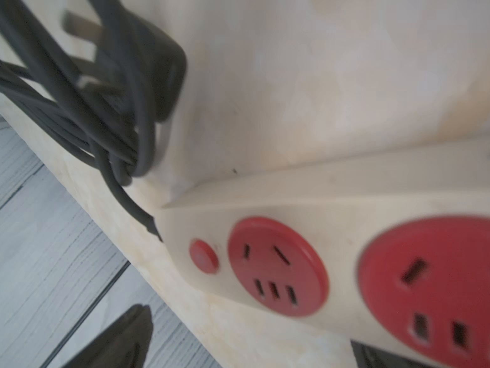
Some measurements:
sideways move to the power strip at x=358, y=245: Right: 1.1 inches
